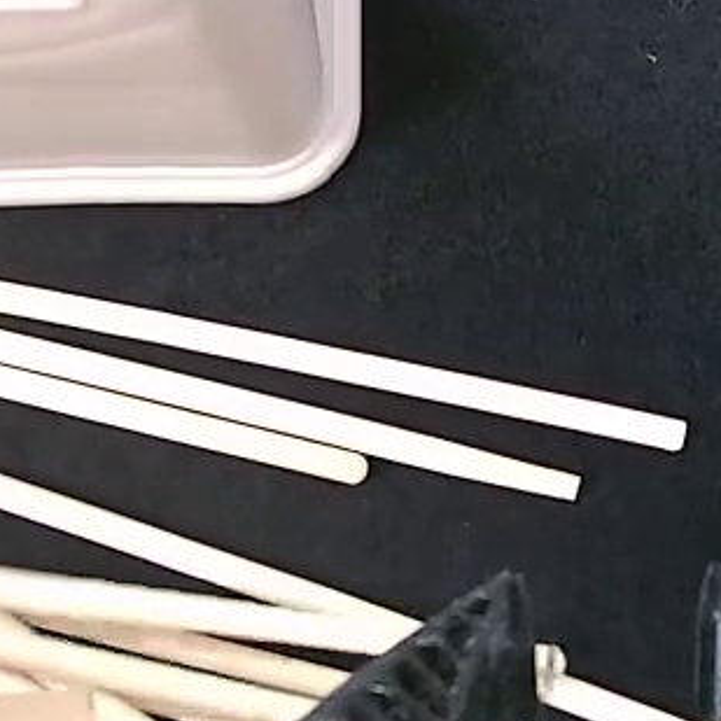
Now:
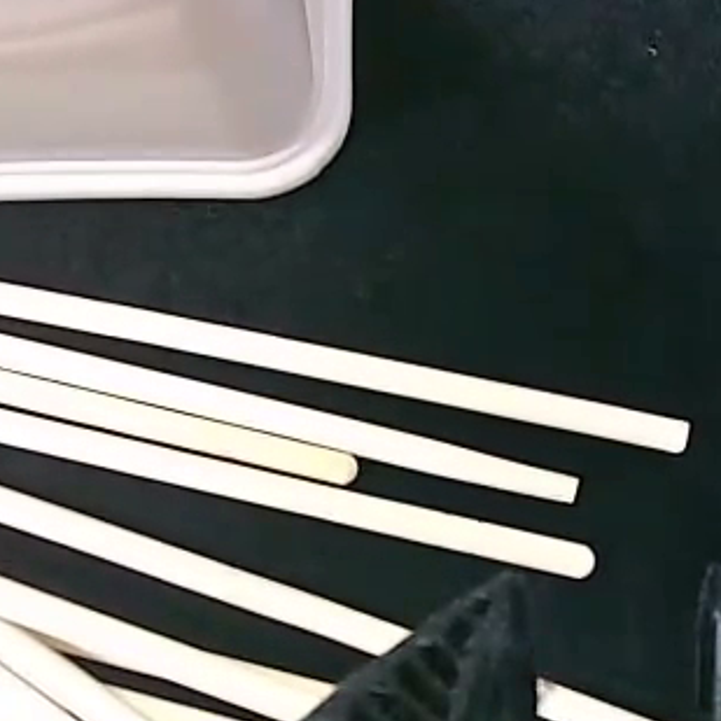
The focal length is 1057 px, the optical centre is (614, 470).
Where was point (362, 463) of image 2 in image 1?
[373, 462]
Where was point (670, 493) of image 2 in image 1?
[669, 490]
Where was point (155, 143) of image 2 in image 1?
[168, 149]
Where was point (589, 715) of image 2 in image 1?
[591, 702]
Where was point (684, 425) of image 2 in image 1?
[682, 424]
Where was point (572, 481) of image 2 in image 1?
[574, 479]
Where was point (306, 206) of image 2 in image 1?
[318, 210]
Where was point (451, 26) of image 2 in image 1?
[455, 32]
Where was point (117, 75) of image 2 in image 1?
[134, 87]
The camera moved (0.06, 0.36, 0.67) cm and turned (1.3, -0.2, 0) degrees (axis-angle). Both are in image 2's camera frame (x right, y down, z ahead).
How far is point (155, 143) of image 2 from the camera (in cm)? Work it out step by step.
Same point in image 1: (168, 149)
Lens distortion: small
Corrected for the turn = (168, 149) rotated by (-1.3, 0.2, 0) degrees = (175, 175)
Shift in y = 175 - 143 = 32 px
Pixels from centre = 175 - 470 = -295 px
Depth = (focal length * move down - pixels from centre * move ahead) / shift = (1057 * 0.36 - (-295) * 0.67) / 32 = (380.52 - (-197.65)) / 32 = 578.17 / 32 = 18.1 cm
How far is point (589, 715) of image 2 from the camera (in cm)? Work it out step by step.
Same point in image 1: (591, 702)
Lens distortion: small
Corrected for the turn = (591, 702) rotated by (-1.3, 0.2, 0) degrees = (595, 727)
Shift in y = 727 - 715 = 12 px
Pixels from centre = 727 - 470 = 257 px
Depth = (focal length * move down - pixels from centre * move ahead) / shift = (1057 * 0.36 - 257 * 0.67) / 12 = (380.52 - 172.19) / 12 = 208.33 / 12 = 17.4 cm
